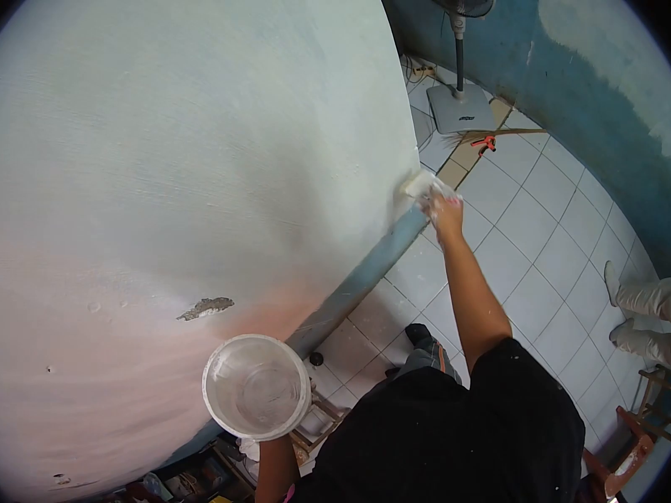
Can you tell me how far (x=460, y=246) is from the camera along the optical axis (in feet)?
1.274

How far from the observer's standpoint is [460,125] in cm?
120.0

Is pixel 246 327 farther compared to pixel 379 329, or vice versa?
pixel 379 329

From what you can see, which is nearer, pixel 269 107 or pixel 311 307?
pixel 269 107

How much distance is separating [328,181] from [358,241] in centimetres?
30.2

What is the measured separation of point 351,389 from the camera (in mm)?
1271

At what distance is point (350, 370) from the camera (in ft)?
4.225

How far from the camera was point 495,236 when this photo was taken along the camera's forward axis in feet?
3.608

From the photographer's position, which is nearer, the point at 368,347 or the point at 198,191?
the point at 198,191

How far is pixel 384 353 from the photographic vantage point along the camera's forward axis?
123.4cm

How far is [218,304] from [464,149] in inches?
54.41

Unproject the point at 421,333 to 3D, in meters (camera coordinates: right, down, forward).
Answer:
(0.428, 0.403, 1.181)

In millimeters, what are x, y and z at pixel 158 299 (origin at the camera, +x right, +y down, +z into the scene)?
(-225, 60, 267)

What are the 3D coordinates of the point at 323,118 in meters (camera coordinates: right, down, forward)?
(-0.013, -0.162, 0.284)

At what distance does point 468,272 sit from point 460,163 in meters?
1.097

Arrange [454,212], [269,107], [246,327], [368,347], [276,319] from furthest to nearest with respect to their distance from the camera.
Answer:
[368,347]
[276,319]
[246,327]
[454,212]
[269,107]

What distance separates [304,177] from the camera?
1.127ft

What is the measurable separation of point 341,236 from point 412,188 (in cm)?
18.7

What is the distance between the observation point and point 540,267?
1.013 m

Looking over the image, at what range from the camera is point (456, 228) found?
0.396 m

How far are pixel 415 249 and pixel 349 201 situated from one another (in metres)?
0.874

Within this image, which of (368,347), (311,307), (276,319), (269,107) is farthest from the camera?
(368,347)

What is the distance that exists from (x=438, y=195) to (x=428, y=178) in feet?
0.320
